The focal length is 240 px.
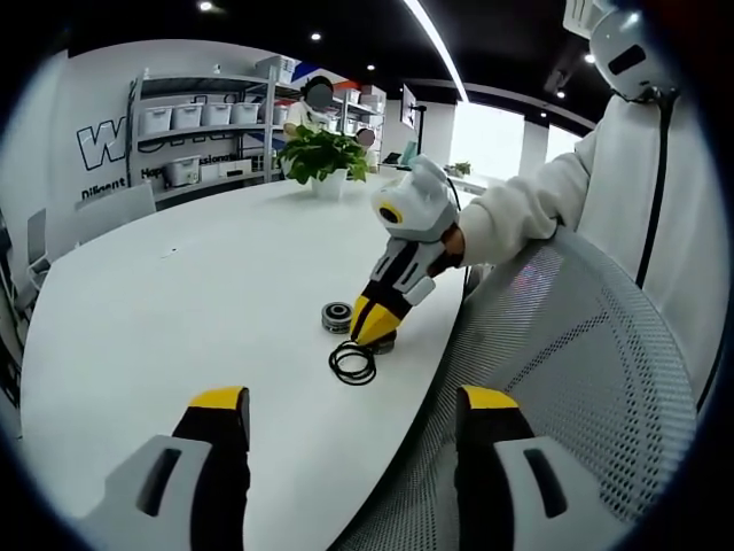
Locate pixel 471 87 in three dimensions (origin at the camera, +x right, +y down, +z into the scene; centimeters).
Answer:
(231.6, -404.5, 352.4)

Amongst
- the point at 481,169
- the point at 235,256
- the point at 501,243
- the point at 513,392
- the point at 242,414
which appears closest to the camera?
the point at 242,414

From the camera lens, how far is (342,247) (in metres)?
0.521

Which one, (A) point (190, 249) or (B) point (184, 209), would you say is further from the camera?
(B) point (184, 209)

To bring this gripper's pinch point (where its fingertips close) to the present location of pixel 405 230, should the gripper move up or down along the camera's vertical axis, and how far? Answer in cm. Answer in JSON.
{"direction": "up", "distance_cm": 11.1}

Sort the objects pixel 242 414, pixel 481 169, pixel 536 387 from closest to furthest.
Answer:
1. pixel 242 414
2. pixel 536 387
3. pixel 481 169

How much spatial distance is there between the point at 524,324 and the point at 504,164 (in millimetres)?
5633

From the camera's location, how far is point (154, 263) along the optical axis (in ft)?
1.315

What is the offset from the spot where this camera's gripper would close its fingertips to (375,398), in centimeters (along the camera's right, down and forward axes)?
(1.0, 5.7, 10.0)

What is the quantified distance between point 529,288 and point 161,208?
8.964 feet

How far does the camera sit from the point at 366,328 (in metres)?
0.245

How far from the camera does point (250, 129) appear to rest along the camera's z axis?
208.2 cm

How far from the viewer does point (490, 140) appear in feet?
13.814

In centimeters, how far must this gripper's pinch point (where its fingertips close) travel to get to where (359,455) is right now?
10.0

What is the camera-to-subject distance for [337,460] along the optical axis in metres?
0.158

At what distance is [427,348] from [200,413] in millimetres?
257

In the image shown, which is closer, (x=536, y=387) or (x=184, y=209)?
(x=536, y=387)

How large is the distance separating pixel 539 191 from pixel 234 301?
0.461 meters

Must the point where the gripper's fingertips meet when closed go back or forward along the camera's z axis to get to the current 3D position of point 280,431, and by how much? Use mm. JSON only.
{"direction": "forward", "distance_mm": 59}

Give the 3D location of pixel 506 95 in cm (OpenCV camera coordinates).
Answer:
(303.3, -386.7, 330.6)

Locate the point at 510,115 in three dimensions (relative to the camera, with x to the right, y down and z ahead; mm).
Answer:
(3305, -3652, 3703)

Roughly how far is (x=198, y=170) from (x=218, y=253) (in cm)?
220.7

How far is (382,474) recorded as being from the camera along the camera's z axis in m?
0.149

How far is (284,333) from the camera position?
28.3 cm

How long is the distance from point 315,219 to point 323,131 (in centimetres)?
44.0

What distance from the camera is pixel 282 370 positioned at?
0.770ft

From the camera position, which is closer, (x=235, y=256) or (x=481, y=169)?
(x=235, y=256)
